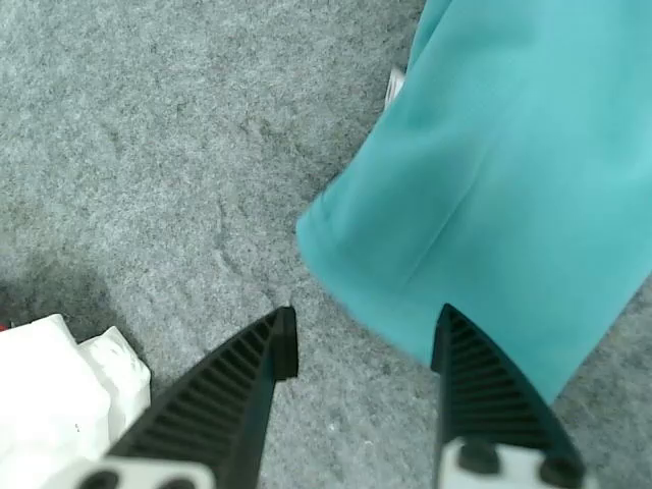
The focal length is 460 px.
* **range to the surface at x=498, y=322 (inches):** 6.6
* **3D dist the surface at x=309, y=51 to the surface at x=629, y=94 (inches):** 5.1
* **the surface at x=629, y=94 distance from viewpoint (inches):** 6.3
